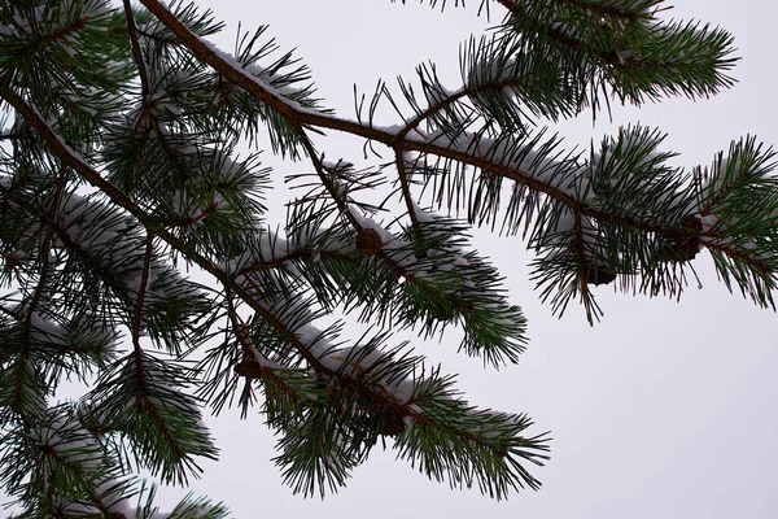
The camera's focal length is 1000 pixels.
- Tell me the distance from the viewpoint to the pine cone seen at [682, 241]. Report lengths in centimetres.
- 95.2 centimetres
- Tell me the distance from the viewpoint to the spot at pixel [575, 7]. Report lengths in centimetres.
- 89.8 centimetres
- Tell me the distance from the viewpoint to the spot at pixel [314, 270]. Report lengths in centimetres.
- 111.2 centimetres
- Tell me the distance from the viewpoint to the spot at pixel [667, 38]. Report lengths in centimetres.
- 99.9 centimetres
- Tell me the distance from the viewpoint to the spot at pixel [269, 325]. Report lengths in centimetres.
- 110.4 centimetres
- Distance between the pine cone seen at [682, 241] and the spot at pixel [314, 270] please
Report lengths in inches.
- 15.7 inches
